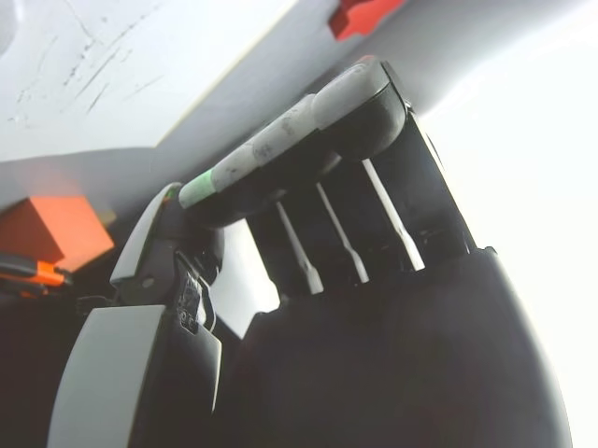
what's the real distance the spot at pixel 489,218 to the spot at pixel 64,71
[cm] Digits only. 36.2
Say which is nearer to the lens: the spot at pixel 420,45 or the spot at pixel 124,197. spot at pixel 420,45
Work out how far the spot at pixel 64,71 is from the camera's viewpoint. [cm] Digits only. 13.8
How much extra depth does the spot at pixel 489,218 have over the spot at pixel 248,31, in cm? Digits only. 14.3
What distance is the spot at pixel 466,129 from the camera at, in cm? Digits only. 30.4
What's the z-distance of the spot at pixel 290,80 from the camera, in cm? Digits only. 30.8
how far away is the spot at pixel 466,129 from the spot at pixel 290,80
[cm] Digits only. 18.2
